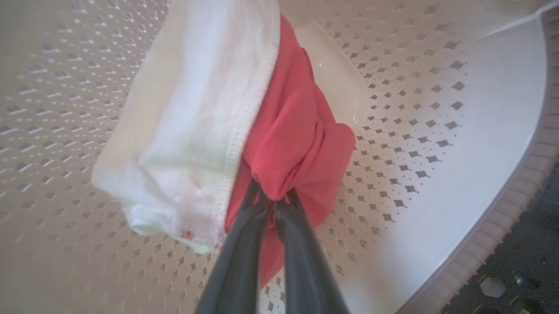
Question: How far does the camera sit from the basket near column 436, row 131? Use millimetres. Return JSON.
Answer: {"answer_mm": 149}

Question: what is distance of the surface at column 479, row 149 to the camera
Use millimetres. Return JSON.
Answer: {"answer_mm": 124}

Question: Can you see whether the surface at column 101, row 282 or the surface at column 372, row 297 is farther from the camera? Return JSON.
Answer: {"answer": "surface at column 101, row 282"}

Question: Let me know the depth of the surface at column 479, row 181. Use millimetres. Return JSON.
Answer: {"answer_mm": 120}

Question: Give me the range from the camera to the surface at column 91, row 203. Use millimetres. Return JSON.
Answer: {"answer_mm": 177}

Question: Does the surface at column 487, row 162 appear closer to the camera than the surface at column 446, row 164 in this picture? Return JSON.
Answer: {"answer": true}

